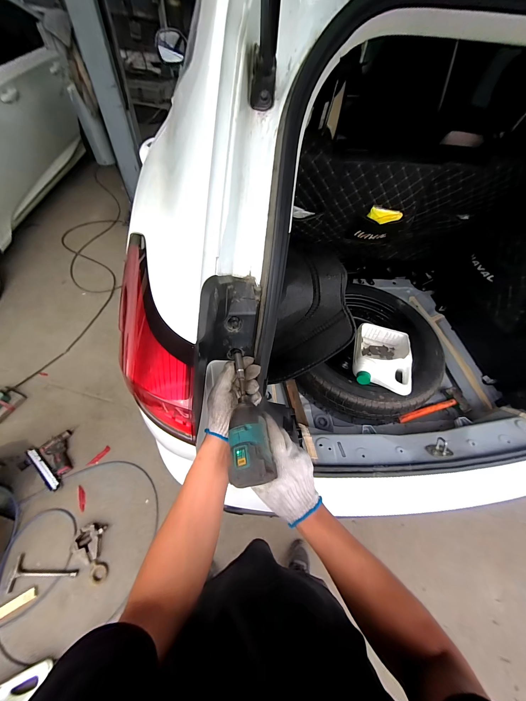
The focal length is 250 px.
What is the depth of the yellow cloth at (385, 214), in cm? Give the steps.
Edges: (368, 213), (400, 220)
True size across the view ≈ 12.2 cm
Size in pixels = √((400 − 368)² + (220 − 213)²) = 33 px
Distance from the camera = focal length × true size ÷ size in pixels = 250 × 12.2 ÷ 33 = 92.4 cm
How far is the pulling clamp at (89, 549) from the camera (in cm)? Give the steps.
Edges: (94, 522), (95, 583)
True size across the view ≈ 26.6 cm
Size in pixels = √((95 − 94)² + (583 − 522)²) = 61 px
Distance from the camera = focal length × true size ÷ size in pixels = 250 × 26.6 ÷ 61 = 109.0 cm
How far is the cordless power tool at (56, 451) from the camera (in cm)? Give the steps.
Edges: (60, 433), (60, 478)
True size across the view ≈ 23.4 cm
Size in pixels = 478 − 433 = 45 px
Distance from the camera = focal length × true size ÷ size in pixels = 250 × 23.4 ÷ 45 = 130.0 cm
